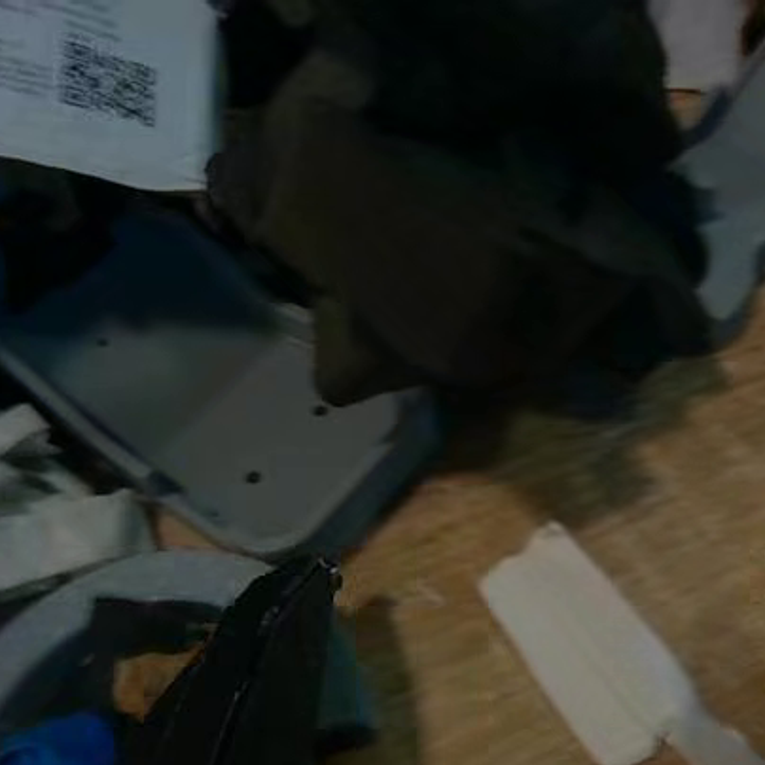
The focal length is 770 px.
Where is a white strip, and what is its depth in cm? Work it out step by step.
Pixel: (599, 650)
Opposite edges: (589, 757), (675, 658)
Size in the image = √((675 - 589)² + (757 - 658)²) = 131 px
Real size ≈ 2.1 cm
Depth = focal length · real size / size in the image = 770 · 2.1 / 131 = 12.3 cm
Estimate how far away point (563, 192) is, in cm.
12.6
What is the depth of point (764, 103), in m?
0.21
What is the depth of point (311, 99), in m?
0.11
